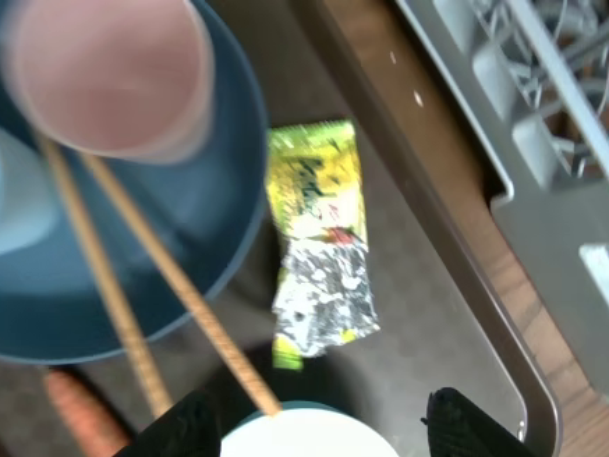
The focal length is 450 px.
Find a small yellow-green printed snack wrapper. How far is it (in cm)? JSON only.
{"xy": [324, 308], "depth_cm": 24.9}
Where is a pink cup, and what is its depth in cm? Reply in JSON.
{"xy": [108, 57], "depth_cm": 17.8}
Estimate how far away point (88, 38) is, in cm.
17.6
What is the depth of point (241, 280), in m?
0.268
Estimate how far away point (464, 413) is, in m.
0.078
